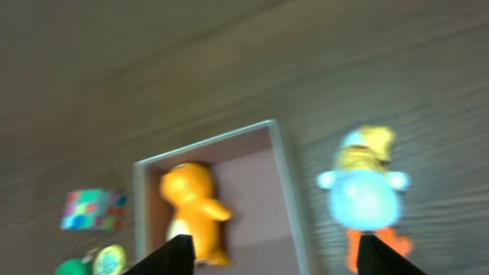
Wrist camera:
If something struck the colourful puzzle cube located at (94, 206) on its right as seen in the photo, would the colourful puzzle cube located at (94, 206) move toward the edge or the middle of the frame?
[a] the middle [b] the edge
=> [b] the edge
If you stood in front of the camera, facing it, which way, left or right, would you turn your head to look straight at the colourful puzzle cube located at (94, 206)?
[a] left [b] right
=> [b] right
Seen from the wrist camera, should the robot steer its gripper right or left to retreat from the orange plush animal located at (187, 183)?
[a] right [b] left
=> [a] right
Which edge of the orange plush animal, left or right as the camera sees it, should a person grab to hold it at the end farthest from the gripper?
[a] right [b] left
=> [b] left
